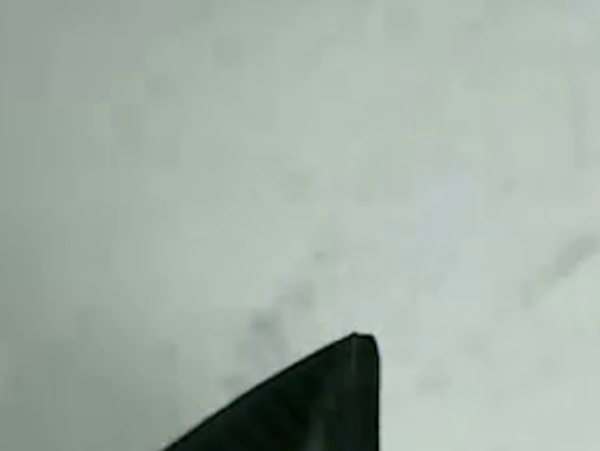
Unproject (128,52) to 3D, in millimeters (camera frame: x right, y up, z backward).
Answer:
(-46, 47, -274)

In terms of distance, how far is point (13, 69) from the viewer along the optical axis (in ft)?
0.892

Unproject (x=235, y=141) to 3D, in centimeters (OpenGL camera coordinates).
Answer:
(-1.8, 2.3, -27.3)

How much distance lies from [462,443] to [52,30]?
16.1 cm

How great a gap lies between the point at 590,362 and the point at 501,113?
79 millimetres

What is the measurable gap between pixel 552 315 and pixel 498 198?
38 millimetres

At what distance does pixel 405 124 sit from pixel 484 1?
0.144 ft

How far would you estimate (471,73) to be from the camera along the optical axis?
0.277 metres

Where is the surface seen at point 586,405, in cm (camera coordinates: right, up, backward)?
(8.4, -5.3, -27.5)

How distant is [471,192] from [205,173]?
0.076 meters

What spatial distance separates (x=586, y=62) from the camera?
10.98 inches

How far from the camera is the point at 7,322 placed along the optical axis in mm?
269

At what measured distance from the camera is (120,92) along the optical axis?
0.273 m

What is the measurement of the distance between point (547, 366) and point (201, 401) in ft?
0.327

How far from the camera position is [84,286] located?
10.64 inches

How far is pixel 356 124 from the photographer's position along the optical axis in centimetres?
27.5

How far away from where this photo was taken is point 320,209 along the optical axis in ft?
0.896

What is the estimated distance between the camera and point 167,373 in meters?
0.270
